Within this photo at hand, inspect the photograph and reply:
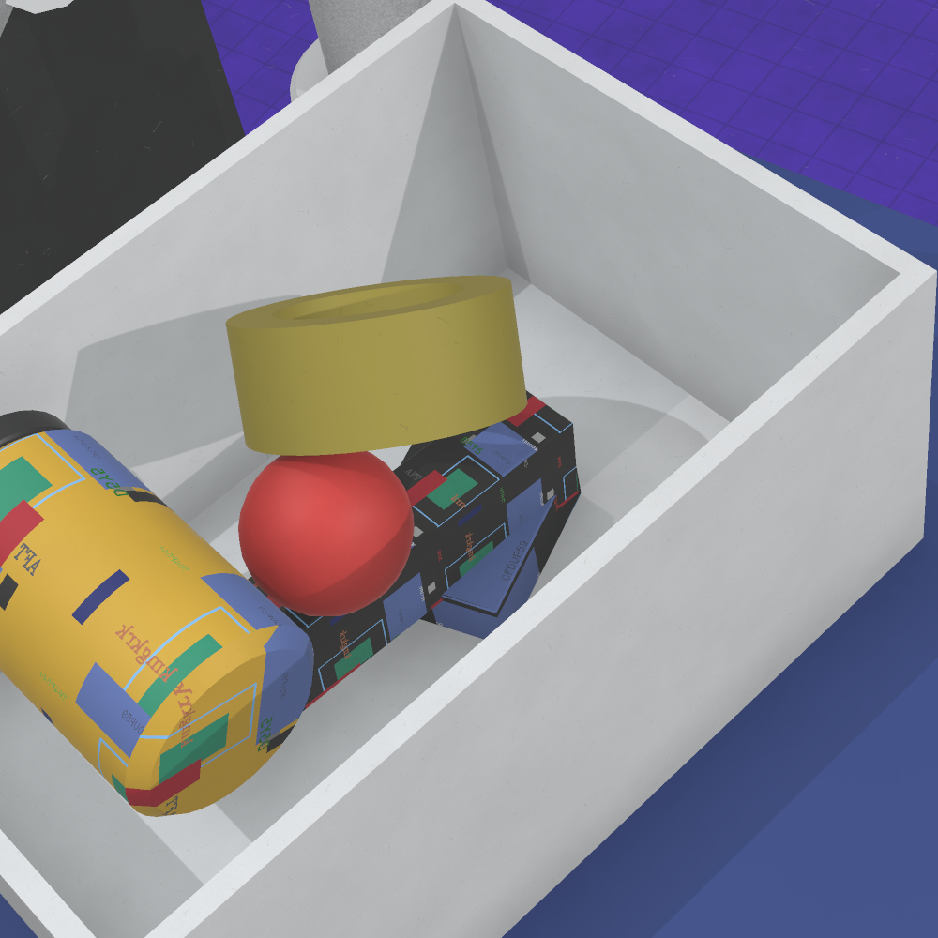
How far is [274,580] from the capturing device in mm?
746

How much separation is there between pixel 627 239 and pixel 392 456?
150mm

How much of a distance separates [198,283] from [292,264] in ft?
0.168

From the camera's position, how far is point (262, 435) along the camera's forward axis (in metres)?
0.753

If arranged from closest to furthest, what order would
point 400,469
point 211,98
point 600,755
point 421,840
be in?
point 421,840
point 600,755
point 400,469
point 211,98

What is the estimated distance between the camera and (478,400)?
74.2 centimetres

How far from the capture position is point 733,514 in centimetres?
71.4

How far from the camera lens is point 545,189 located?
2.938ft

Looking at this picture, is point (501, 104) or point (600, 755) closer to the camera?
point (600, 755)

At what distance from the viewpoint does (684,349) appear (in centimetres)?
89.2

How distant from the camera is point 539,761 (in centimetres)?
71.4

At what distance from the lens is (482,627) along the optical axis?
84.6 cm

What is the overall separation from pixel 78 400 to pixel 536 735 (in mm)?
252

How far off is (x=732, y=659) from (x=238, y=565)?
0.781 feet

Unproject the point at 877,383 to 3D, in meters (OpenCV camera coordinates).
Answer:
(0.151, -0.032, 0.737)

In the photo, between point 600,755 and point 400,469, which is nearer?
point 600,755

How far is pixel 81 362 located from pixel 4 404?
3.7 centimetres

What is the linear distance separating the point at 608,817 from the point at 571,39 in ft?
4.734

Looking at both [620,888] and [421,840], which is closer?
[421,840]

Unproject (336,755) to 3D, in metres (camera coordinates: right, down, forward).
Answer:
(-0.055, 0.119, 0.831)

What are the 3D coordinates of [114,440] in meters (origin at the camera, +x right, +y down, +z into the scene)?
(-0.151, -0.012, 0.851)

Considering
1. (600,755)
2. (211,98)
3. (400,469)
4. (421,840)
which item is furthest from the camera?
(211,98)

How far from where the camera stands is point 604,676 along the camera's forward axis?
2.338 ft
